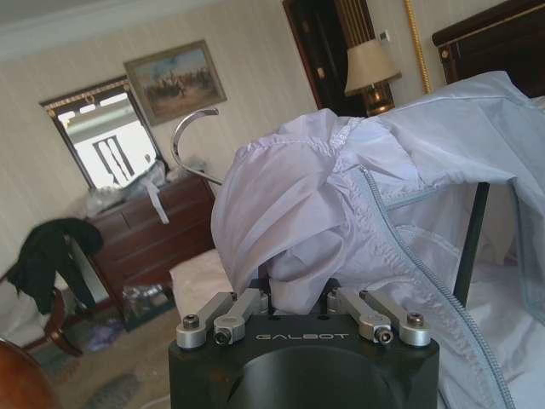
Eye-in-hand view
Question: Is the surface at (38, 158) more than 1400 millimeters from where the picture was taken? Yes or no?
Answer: Yes.

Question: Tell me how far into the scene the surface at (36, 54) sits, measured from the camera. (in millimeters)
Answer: Roughly 2831 millimeters from the viewpoint.

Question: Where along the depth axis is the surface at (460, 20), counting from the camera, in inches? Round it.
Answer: Its depth is about 80 inches.

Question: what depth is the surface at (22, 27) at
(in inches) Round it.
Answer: Close to 109 inches.

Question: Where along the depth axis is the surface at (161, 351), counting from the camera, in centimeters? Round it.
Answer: Around 218 centimeters.

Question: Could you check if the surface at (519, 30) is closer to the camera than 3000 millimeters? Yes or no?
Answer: Yes.

